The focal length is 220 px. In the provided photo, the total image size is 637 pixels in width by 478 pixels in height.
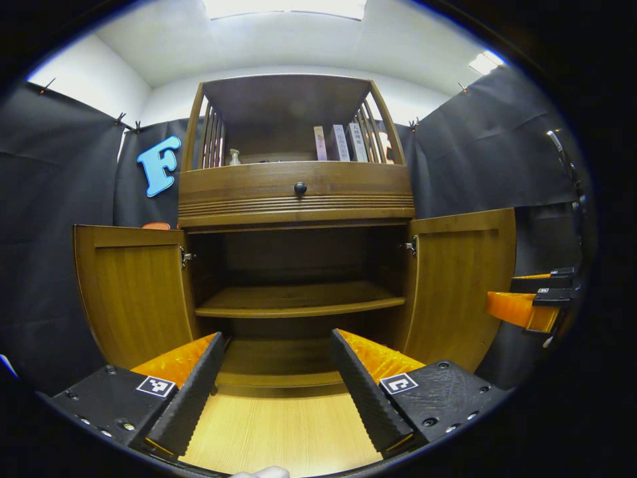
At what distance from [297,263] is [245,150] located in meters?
0.55

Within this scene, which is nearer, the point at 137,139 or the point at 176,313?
the point at 176,313

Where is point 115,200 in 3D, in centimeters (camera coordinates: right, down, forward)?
(-95.0, -22.6, 64.9)

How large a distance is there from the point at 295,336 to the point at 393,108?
4.966ft

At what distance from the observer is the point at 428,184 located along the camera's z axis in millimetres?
1060

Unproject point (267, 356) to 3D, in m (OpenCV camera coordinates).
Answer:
(-0.147, 0.438, 0.580)

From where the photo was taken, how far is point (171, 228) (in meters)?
0.75

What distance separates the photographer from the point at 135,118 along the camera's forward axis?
2.209 ft

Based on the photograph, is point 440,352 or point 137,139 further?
point 137,139

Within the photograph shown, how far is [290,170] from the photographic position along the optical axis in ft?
1.36

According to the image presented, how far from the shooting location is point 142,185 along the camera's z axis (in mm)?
713

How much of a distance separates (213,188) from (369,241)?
21.99 inches

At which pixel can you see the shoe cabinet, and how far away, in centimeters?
[296, 199], 41.4 centimeters

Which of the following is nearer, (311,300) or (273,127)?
(311,300)

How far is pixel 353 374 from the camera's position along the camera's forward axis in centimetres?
8.8

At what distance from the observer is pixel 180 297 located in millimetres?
363

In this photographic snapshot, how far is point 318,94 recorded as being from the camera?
1.820 ft

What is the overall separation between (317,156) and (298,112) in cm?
23.8
